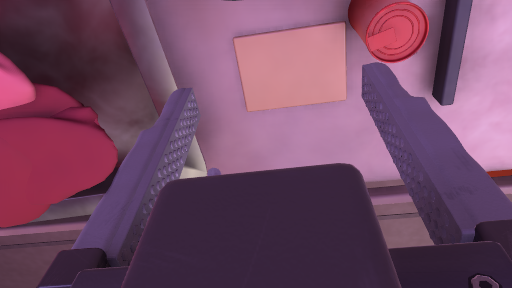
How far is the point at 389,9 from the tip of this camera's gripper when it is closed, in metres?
0.19

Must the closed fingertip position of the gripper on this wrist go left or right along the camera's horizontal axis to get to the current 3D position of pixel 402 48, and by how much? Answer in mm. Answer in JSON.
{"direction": "right", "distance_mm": 124}

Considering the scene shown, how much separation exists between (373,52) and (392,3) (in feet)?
0.14

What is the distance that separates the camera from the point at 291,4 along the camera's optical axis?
0.37 meters

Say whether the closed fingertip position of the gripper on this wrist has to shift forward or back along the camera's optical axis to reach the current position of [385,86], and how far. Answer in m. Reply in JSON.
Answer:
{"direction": "back", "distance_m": 0.032}

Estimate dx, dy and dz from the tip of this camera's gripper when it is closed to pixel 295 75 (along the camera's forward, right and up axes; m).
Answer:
(0.247, 0.038, 0.058)

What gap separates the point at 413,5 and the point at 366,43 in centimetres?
4.7

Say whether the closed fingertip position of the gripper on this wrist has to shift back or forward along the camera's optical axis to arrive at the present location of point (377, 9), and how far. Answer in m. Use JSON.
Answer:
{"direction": "forward", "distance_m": 0.131}

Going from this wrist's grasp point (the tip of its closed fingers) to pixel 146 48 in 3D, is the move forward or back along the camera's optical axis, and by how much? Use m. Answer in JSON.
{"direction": "forward", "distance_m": 0.174}

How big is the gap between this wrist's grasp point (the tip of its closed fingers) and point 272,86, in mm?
260

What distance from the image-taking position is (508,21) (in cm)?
37.4

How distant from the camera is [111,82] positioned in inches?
16.89

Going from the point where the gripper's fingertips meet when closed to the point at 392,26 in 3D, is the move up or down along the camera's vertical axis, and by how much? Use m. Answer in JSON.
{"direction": "up", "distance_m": 0.078}

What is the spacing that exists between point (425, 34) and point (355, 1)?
89 millimetres

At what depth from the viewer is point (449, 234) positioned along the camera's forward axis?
0.08m

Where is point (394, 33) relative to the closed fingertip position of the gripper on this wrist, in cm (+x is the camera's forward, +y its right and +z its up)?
(13.4, 11.3, 7.2)

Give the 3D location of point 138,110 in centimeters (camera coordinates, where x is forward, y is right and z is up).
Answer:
(45.1, -15.7, 4.5)

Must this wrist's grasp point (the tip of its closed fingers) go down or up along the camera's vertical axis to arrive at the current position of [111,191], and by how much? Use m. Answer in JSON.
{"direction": "down", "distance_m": 0.041}

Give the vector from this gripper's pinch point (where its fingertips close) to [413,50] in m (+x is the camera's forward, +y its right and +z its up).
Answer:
(0.143, 0.134, 0.060)

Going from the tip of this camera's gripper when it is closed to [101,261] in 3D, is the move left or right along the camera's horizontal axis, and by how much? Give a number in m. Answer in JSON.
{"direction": "left", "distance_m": 0.048}
